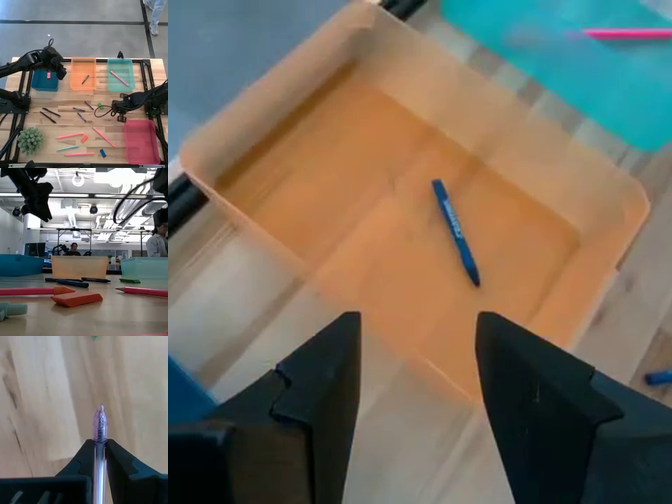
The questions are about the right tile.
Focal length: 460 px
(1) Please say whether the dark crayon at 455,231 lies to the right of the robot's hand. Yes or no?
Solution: Yes
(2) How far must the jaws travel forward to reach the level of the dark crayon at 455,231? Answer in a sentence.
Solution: In the gripper's forward direction, the gap from the tips to the dark crayon at 455,231 measures 22.8 centimeters.
